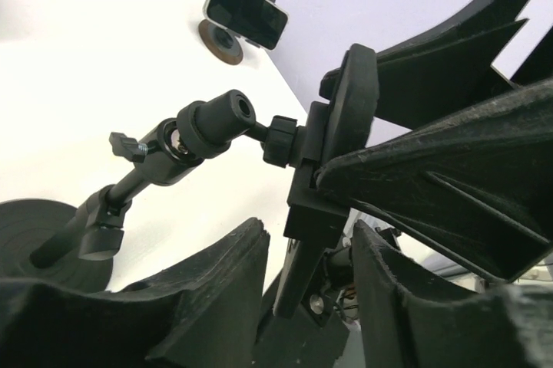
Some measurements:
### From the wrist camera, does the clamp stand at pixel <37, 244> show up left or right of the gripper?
Left.

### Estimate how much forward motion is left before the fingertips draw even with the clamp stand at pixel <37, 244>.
5.1 cm.

